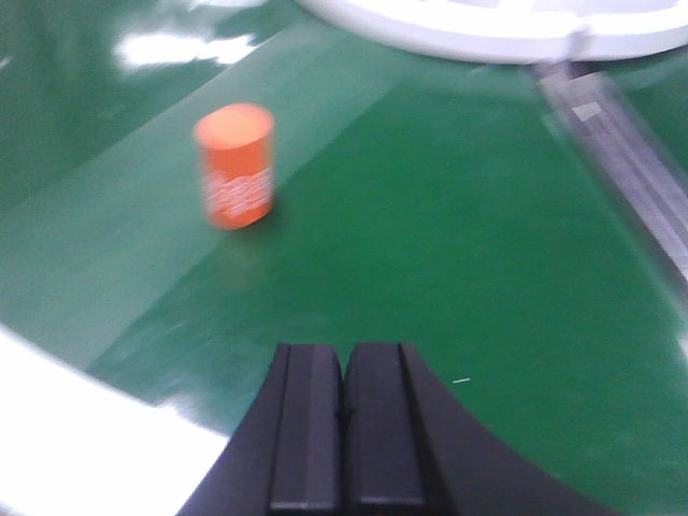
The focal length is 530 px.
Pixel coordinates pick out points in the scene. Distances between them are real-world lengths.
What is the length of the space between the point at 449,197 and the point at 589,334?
0.502 feet

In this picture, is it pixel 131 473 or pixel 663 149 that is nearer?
pixel 131 473

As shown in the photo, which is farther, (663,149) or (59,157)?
(663,149)

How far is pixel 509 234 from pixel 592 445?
168mm

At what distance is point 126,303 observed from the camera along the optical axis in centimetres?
35.0

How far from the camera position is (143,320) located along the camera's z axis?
1.123 ft

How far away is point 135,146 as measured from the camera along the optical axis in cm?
45.5

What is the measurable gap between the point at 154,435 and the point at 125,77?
0.37m

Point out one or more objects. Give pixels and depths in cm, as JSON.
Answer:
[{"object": "orange capacitor", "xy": [234, 163], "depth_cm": 36.5}]

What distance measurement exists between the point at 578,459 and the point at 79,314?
0.31 metres

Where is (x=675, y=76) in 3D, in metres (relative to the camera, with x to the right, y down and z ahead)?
(0.389, -0.189, 0.621)

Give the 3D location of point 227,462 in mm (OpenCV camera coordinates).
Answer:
(-16, 33, 78)

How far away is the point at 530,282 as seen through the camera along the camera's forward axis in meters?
0.39

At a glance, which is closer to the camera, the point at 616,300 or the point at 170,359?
the point at 170,359

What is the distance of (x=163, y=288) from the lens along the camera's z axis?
0.36 meters

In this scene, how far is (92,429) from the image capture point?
0.29 m

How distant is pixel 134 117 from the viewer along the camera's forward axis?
483 millimetres

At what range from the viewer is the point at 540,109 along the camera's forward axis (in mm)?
551
